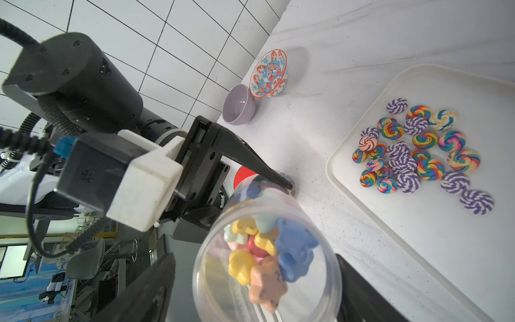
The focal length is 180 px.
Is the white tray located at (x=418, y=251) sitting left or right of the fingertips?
right
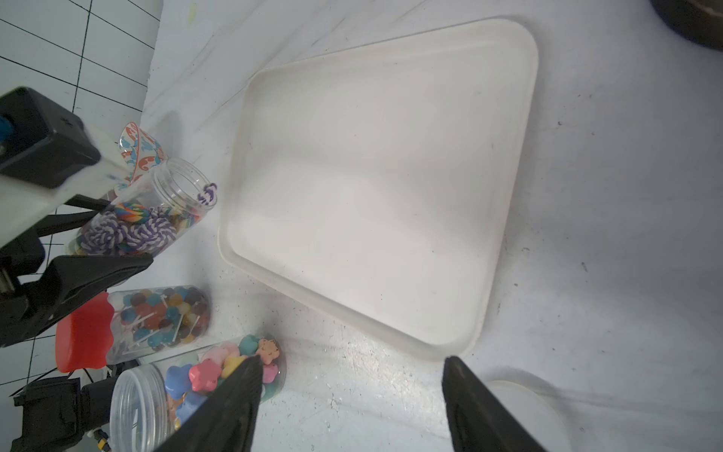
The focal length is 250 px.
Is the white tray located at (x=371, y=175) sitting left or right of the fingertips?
right
